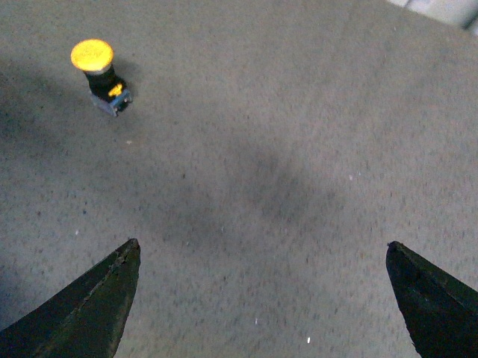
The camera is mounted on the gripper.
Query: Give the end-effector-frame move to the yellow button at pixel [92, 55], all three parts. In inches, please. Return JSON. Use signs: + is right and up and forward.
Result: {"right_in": -5.7, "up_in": 1.4, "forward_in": 8.7}
